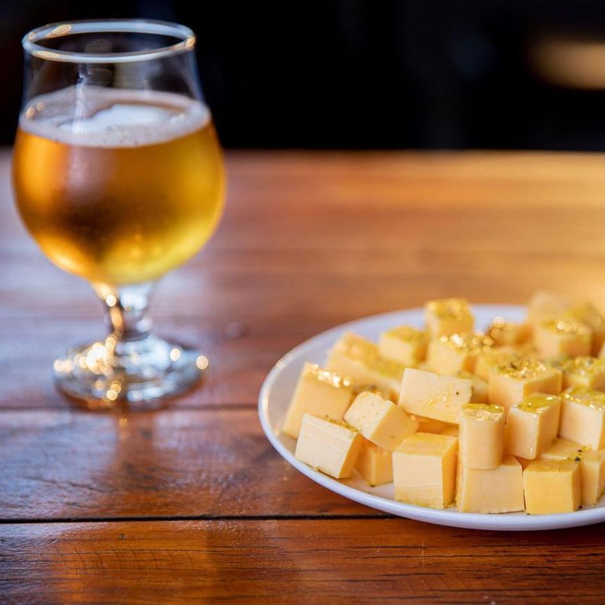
The appetizer plate at (454,518) lies at roughly 56.3 centimetres from the camera.
From the look of it, the glass of golden beer at (119,186) is 66.8 centimetres from the camera.
Point (162,171) and the pile of cheese cubes differ in depth, and the closer of them is the pile of cheese cubes.
The real-world distance between the appetizer plate at (454,518) and the pile of cheese cubes at (496,411) is approximately 4.8 centimetres.
Seen from the camera, the cheese cube at (318,397) lies at a depth of 61.7 centimetres.
